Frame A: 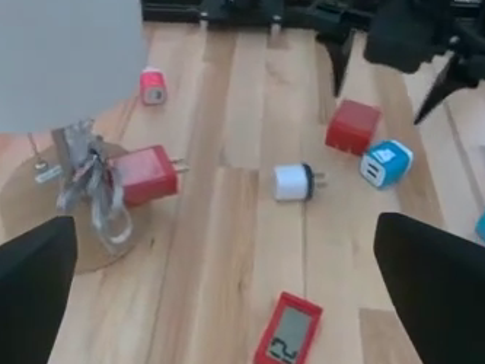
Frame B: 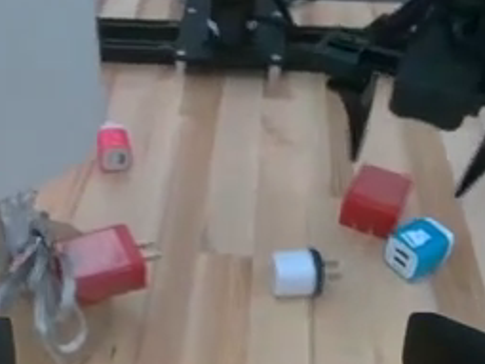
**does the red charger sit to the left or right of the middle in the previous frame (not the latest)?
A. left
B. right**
B

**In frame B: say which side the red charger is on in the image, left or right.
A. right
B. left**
A

